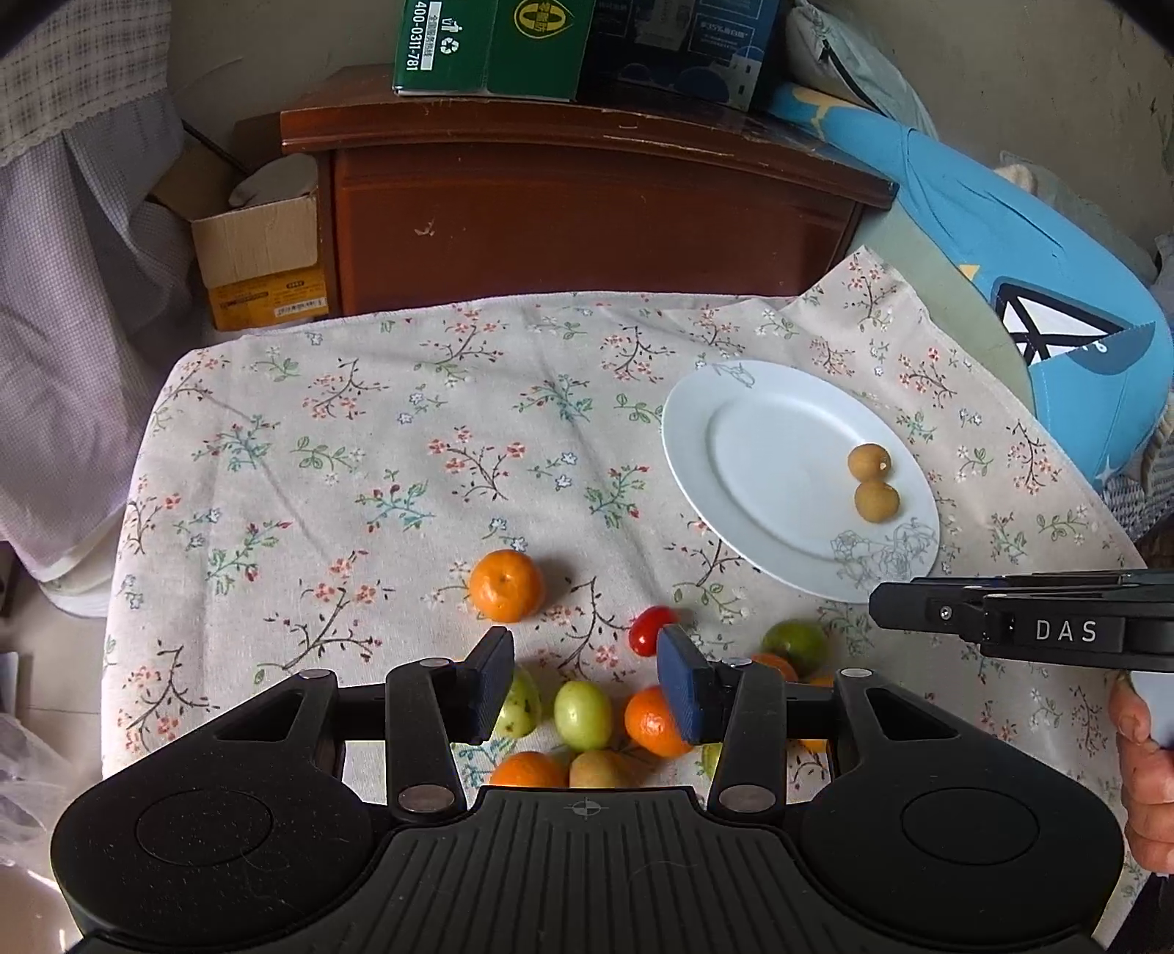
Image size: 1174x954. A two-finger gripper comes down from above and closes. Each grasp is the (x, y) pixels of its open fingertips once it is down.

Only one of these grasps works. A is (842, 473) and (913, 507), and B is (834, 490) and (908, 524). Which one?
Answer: B

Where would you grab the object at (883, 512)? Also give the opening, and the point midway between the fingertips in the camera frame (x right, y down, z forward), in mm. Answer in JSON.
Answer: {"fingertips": [[845, 487], [897, 528]], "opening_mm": 45, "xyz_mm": [186, 0, 327]}

